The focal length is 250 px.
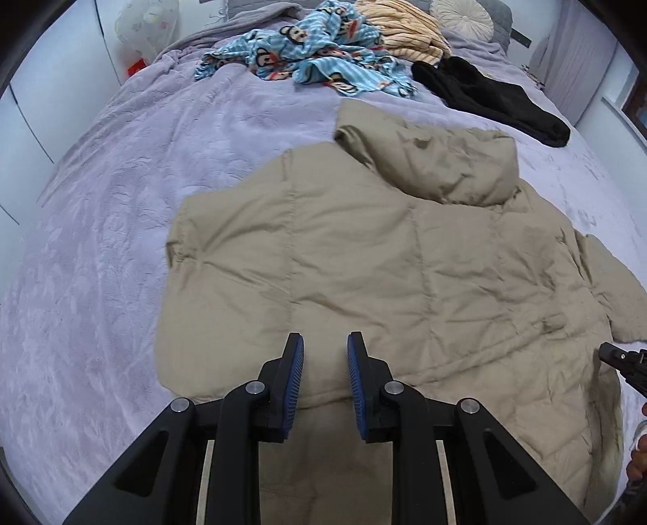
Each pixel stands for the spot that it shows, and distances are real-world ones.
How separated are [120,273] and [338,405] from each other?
234 millimetres

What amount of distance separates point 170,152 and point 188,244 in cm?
21.4

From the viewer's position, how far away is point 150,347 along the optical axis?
0.169 m

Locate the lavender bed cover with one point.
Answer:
(101, 225)

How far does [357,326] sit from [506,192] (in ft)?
0.781

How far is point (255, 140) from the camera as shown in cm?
27.9

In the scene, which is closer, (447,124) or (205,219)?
(205,219)

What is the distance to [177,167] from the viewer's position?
25.8cm

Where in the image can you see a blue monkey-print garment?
(307, 56)

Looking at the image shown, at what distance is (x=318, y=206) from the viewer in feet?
0.596

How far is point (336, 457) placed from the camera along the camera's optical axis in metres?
0.125

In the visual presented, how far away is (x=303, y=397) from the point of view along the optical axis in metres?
0.136

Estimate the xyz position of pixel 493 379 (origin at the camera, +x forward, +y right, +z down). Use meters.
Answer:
(0.157, 0.138, 0.085)

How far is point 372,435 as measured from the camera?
0.200 ft

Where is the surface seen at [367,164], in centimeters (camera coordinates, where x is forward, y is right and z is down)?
(22.0, 4.0, -10.7)

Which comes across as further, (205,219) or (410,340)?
(205,219)

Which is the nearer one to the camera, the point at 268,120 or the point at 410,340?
the point at 410,340

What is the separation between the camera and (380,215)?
184 millimetres

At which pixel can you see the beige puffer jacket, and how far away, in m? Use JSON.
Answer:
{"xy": [364, 258], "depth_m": 0.170}

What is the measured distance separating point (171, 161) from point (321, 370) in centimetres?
31.8
